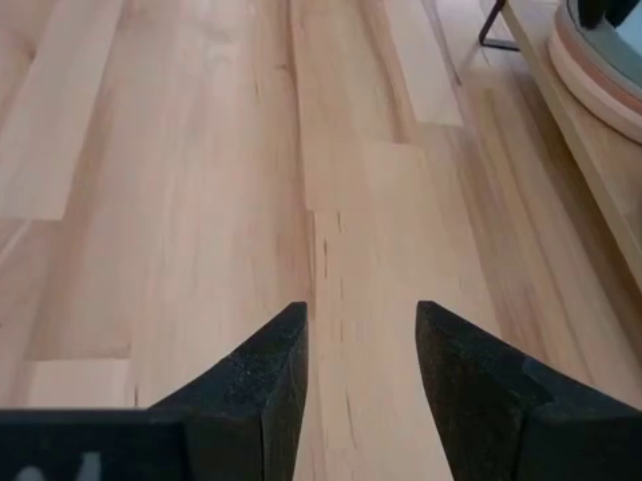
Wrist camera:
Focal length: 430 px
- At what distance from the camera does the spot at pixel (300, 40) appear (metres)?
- Somewhere near 0.364 metres.
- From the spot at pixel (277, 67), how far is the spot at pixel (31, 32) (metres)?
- roughly 0.176 metres
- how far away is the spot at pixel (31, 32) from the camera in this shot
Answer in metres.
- That's 0.309 metres.
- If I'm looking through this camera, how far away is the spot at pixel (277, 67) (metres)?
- Looks like 0.341 metres.
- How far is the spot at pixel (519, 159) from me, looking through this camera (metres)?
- Depth: 0.338 metres.
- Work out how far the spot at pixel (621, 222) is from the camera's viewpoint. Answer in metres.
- Estimated at 0.260 metres.
